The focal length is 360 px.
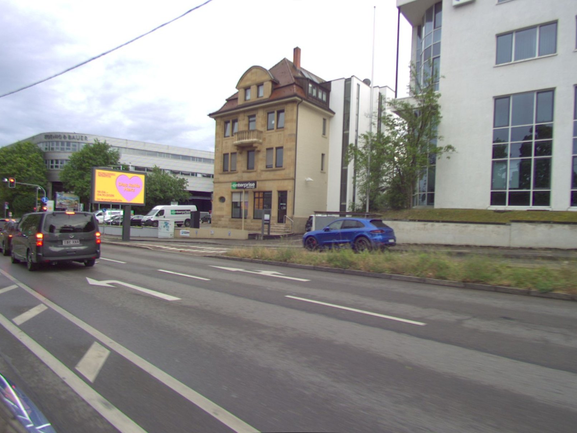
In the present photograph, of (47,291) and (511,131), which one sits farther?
(511,131)

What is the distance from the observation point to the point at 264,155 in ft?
104

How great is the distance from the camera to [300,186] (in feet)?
99.5

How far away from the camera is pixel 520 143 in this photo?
1890 centimetres

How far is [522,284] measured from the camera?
295 inches

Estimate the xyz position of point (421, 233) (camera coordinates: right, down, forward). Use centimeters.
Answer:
(690, 86, 1849)

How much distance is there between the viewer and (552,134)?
59.0 ft

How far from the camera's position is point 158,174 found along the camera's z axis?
76.7m

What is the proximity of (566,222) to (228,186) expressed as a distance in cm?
2636

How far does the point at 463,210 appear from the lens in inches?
795

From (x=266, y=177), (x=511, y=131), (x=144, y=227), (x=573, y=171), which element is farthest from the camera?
(x=144, y=227)

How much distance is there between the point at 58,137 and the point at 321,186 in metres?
64.2

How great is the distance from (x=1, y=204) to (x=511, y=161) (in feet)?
300

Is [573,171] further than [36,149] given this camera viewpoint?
No

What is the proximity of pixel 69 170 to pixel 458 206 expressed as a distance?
68.9 meters

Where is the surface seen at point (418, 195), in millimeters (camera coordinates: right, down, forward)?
(8619, -1387, 23591)

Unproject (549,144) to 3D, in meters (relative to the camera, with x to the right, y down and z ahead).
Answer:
(13.40, -3.58, 18.08)

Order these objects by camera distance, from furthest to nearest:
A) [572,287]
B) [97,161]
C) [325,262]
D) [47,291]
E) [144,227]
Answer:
[97,161], [144,227], [325,262], [47,291], [572,287]

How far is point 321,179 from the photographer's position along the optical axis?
1292 inches

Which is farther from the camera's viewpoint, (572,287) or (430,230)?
(430,230)

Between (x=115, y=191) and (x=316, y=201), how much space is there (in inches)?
685

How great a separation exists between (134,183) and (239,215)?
9.64 m

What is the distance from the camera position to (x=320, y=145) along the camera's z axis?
1284 inches
